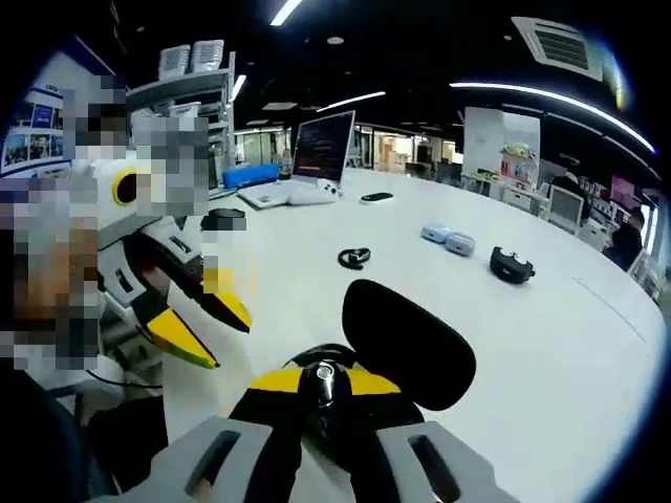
the dark phone at 375,196 compared to the laptop at 315,157, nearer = The dark phone.
measured depth of the spot at pixel 302,171 = 0.773 meters.
straight-line distance the dark phone at 375,196 to the black earbud at 322,390 = 0.535 meters.
the black earbud at 322,390 camera depth = 0.104 meters.
the spot at pixel 444,301 vs the spot at pixel 405,133 nearer camera = The spot at pixel 444,301.
extra camera distance the spot at pixel 281,246 compared to the spot at pixel 302,269 = 0.059 meters.
camera-nearest of the spot at pixel 247,349 and the spot at pixel 450,181 = The spot at pixel 247,349.
